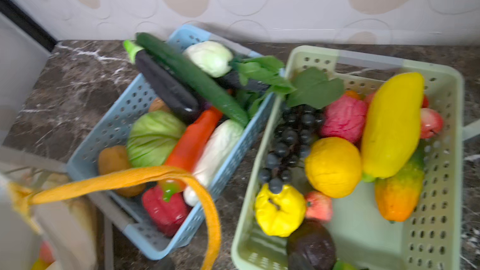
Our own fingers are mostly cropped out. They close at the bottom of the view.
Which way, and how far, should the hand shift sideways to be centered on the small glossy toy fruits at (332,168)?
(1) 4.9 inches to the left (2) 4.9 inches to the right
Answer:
(2) 4.9 inches to the right
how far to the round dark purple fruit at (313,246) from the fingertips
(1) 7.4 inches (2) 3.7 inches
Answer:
(1) 7.4 inches
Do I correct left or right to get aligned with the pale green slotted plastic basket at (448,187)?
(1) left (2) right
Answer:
(2) right
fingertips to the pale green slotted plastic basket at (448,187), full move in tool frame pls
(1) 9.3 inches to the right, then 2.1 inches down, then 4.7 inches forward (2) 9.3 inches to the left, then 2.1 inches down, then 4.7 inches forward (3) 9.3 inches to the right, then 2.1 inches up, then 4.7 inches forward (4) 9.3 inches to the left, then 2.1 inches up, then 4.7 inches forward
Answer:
(1) 9.3 inches to the right, then 2.1 inches down, then 4.7 inches forward
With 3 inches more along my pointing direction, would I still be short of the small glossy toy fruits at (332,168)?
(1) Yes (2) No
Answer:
(1) Yes
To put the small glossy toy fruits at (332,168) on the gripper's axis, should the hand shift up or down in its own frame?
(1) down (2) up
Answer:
(1) down
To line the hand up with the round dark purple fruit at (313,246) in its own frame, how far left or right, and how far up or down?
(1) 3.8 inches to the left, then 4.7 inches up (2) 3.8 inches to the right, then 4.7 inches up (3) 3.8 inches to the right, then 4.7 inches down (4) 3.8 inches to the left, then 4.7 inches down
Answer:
(3) 3.8 inches to the right, then 4.7 inches down
